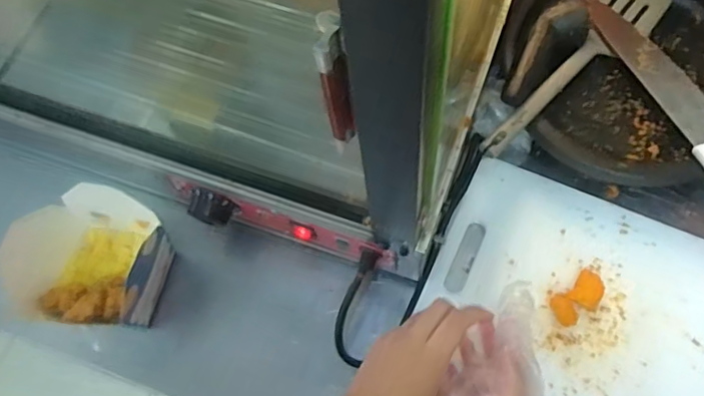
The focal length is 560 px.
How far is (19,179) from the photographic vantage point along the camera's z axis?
159.1 centimetres

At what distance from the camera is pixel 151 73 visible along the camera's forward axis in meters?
0.595

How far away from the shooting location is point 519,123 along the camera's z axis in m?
0.564

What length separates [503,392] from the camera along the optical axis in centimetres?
39.7

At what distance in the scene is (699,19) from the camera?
0.644m

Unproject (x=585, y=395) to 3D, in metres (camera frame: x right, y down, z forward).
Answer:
(0.227, 0.192, 0.533)

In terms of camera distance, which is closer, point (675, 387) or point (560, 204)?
point (675, 387)

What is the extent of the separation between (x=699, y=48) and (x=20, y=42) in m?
0.713

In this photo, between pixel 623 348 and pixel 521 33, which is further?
pixel 521 33

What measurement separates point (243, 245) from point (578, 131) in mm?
390

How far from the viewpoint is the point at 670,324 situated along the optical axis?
55.4 cm

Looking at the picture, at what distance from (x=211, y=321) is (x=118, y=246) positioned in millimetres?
123

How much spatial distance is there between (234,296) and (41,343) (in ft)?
3.715

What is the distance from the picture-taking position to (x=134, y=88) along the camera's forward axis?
1.965 ft

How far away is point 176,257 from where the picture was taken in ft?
2.062

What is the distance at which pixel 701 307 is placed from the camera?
21.85 inches

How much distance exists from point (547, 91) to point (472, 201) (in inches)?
5.67

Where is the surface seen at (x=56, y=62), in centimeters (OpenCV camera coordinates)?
(-27.3, -12.6, 54.4)

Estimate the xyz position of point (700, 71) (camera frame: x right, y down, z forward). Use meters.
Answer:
(0.406, -0.147, 0.624)

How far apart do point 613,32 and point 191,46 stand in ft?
1.517

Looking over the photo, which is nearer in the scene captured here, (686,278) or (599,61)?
(686,278)
